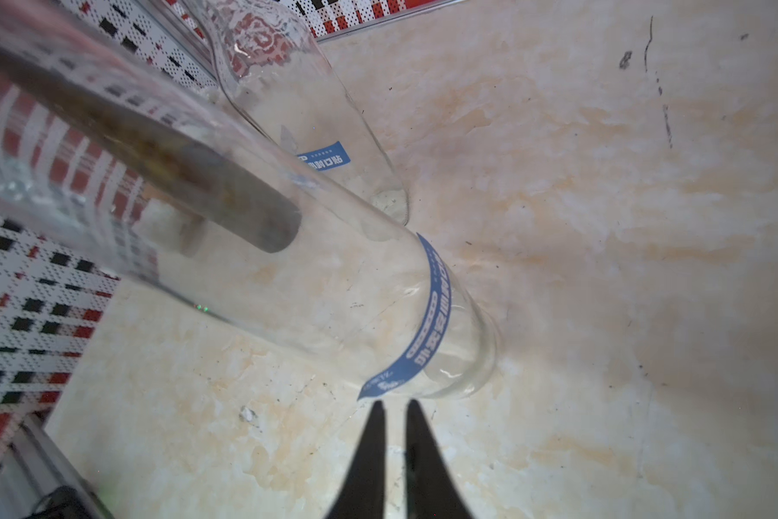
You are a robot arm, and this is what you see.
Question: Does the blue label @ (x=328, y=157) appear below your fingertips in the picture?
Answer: No.

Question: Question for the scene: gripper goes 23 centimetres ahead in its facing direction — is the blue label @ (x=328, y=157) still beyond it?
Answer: No.

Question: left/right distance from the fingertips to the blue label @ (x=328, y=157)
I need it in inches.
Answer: left by 1.9

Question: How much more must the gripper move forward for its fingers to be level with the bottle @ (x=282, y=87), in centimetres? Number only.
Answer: 13.6

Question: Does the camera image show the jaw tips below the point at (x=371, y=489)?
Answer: No.

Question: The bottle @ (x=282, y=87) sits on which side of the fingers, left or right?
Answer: left

